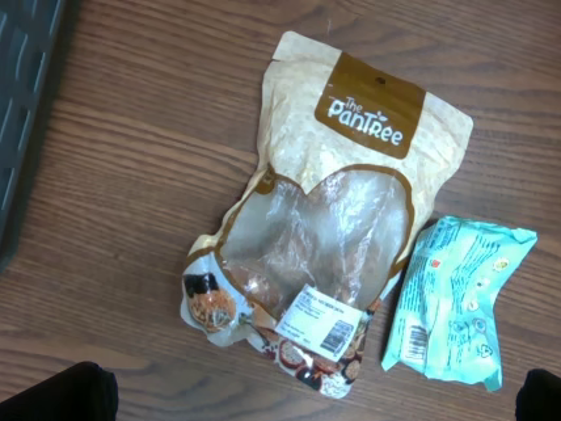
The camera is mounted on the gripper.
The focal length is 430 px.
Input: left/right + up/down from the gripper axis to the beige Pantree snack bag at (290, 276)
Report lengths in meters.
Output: Left: 0.014 m, down: 0.072 m
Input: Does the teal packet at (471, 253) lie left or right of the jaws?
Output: Right
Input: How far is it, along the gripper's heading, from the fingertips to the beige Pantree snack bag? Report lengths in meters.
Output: About 0.166 m
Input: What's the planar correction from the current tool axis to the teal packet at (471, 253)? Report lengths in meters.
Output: Right: 0.106 m, down: 0.064 m
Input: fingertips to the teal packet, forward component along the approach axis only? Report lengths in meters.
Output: About 0.181 m
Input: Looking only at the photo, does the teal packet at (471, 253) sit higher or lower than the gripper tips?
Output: Higher
